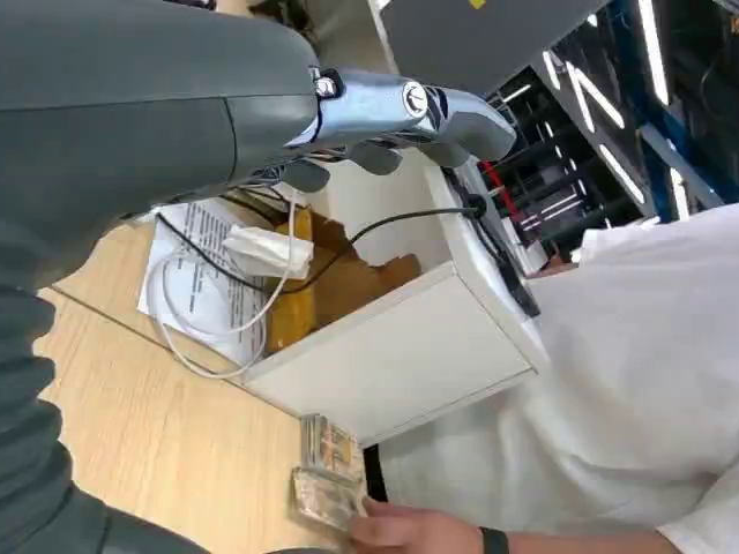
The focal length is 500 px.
**Could you check if pixel (79, 449) is closer to the camera than 45 centimeters?
1) No
2) Yes**
2) Yes

**Could you check if pixel (554, 521) is closer to the camera than 20 centimeters?
1) Yes
2) No**
2) No

**Could you check if pixel (246, 246) is closer to the camera than 30 centimeters?
1) Yes
2) No**
2) No

**Could you check if pixel (559, 326) is closer to the camera than 110 centimeters?
1) Yes
2) No**
1) Yes

**Could you check if pixel (666, 498) is closer to the camera than 30 centimeters?
1) No
2) Yes**
1) No

